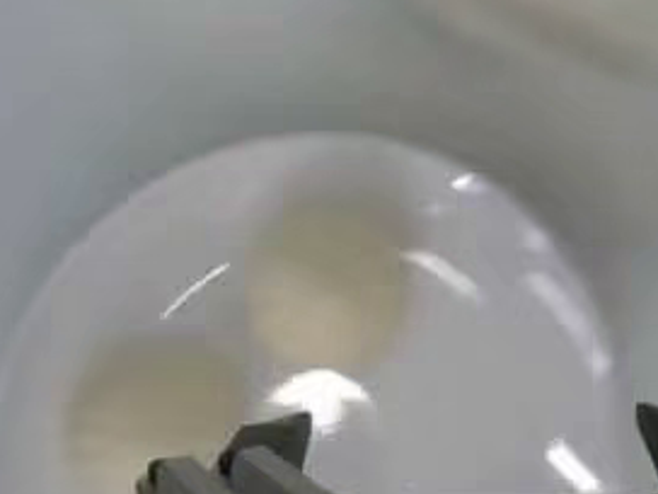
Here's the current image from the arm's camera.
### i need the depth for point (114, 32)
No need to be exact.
39 centimetres

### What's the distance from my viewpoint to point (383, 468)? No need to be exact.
42 centimetres

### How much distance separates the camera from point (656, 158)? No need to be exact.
44 centimetres

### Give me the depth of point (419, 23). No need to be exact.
41 centimetres

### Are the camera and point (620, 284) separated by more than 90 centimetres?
no

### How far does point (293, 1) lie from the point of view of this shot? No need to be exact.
40 centimetres

